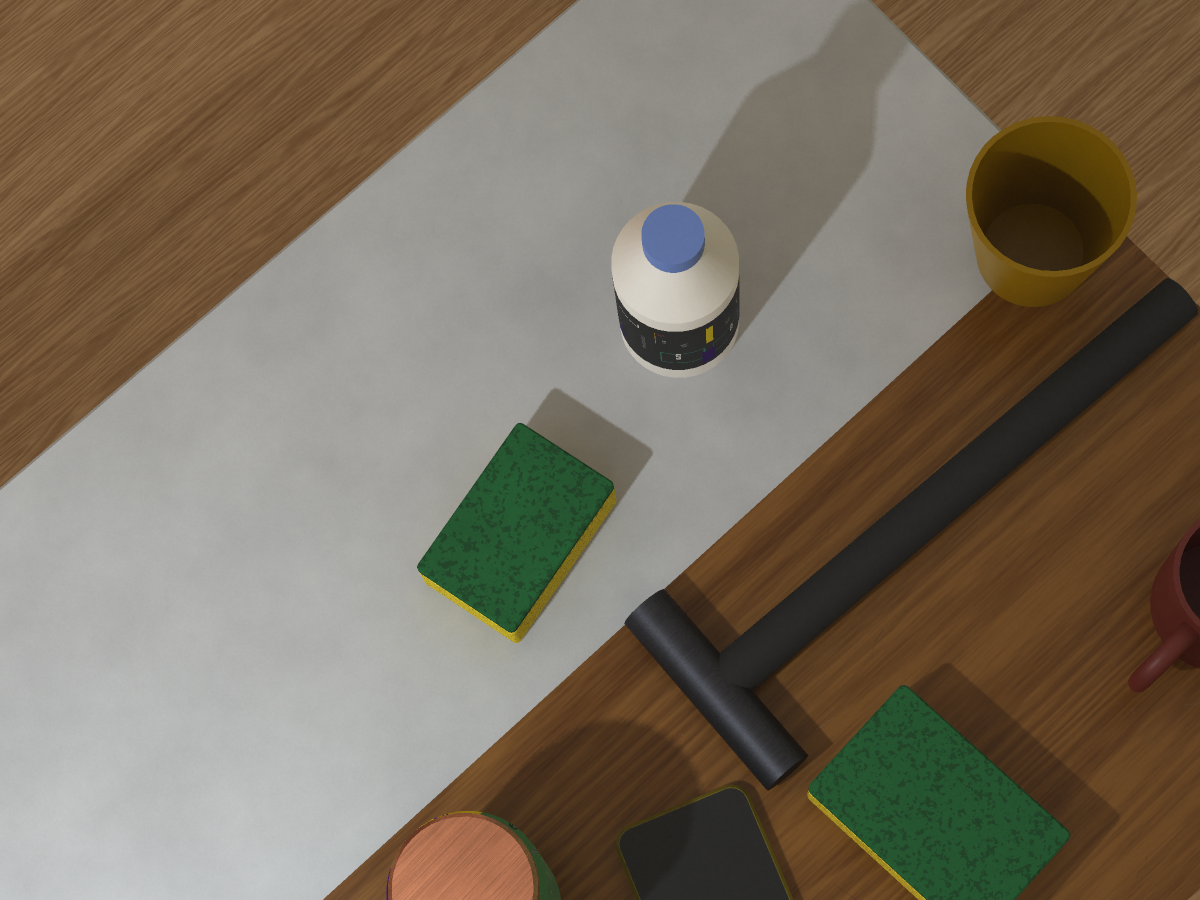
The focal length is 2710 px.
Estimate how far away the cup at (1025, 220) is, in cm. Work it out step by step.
Physical size ≈ 9.0 cm
Edges: (978, 265), (1110, 140)
Size in the image = sqrt((1110 - 978)^2 + (265 - 140)^2) = 182 px
Depth = focal length * physical size / size in the image = 2710 * 9.0 / 182 = 134.0 cm
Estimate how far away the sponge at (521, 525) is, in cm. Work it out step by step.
Physical size ≈ 9.4 cm
Edges: (464, 609), (570, 455)
Size in the image = sqrt((570 - 464)^2 + (609 - 455)^2) = 187 px
Depth = focal length * physical size / size in the image = 2710 * 9.4 / 187 = 136.2 cm
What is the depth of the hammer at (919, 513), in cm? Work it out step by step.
Physical size ≈ 32.8 cm
Edges: (695, 706), (1183, 288)
Size in the image = sqrt((1183 - 695)^2 + (706 - 288)^2) = 643 px
Depth = focal length * physical size / size in the image = 2710 * 32.8 / 643 = 138.2 cm
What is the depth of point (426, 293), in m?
1.43
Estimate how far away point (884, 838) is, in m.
1.31
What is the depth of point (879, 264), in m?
1.42
